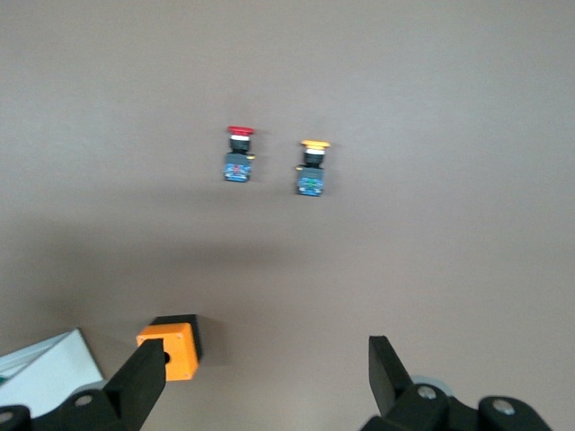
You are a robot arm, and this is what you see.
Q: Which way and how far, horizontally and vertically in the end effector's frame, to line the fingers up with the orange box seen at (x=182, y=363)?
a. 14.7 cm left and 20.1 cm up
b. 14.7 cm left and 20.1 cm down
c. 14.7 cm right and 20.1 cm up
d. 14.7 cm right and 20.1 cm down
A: b
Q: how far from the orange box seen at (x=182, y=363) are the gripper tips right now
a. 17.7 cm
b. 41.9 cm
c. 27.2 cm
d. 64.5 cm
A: b
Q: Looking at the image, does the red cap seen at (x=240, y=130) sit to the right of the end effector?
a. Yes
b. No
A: b
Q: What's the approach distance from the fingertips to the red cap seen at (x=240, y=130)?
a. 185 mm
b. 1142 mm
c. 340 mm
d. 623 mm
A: c
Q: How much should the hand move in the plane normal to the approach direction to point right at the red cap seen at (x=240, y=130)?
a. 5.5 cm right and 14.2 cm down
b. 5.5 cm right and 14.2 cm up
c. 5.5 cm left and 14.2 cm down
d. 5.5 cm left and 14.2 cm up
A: d
